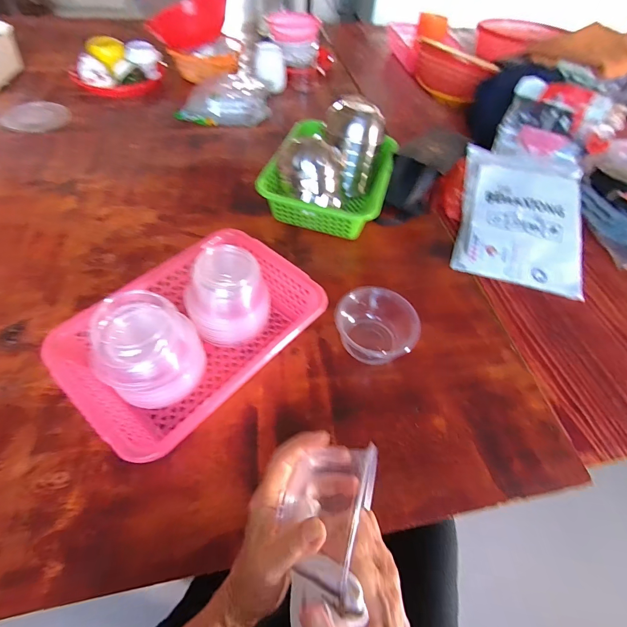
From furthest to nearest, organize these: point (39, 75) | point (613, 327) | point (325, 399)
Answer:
1. point (39, 75)
2. point (613, 327)
3. point (325, 399)

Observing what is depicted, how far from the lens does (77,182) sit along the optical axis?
0.71 meters

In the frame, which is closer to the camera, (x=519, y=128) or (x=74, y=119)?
(x=519, y=128)

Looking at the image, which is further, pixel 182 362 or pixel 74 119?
pixel 74 119

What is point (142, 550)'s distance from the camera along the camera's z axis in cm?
36.1

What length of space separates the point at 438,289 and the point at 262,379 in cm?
33.0

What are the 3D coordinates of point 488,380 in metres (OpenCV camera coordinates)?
(0.257, 0.098, 0.510)

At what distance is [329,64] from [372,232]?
810 millimetres

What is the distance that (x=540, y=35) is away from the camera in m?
1.00

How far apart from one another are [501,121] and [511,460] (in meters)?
0.70

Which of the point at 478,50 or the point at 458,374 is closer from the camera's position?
the point at 458,374

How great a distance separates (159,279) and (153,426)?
200mm

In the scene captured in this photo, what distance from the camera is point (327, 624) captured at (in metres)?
0.22

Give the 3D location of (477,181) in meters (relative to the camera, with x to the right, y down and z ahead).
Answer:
(0.329, -0.265, 0.697)

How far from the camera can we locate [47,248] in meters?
0.60

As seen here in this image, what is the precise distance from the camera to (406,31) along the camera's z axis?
129.8 centimetres

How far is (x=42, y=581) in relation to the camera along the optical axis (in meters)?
0.35

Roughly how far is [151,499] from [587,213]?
3.041 feet

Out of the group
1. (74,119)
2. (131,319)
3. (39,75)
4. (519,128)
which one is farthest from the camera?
(39,75)

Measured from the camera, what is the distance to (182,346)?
1.420 ft

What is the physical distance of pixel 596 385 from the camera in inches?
20.19

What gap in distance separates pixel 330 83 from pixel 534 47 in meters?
0.60

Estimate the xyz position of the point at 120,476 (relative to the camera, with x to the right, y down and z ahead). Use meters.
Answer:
(-0.223, 0.189, 0.405)
